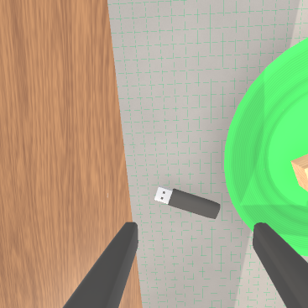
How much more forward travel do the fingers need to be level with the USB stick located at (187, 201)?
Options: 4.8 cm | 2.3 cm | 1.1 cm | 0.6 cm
4.8 cm
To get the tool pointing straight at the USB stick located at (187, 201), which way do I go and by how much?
Left by 0.3 cm, then up by 0.0 cm.
